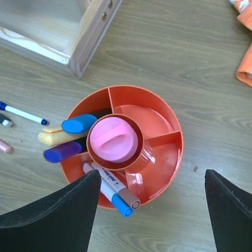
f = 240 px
Would the round orange divided plastic cup at (162,156) remain out ahead of the end effector after it moves 30 centimetres forward?
[1] No
[2] Yes
Answer: [1]
Sideways, where's the round orange divided plastic cup at (162,156) compared to the fingertips in cm? Roughly is fine.
Answer: 1 centimetre right.
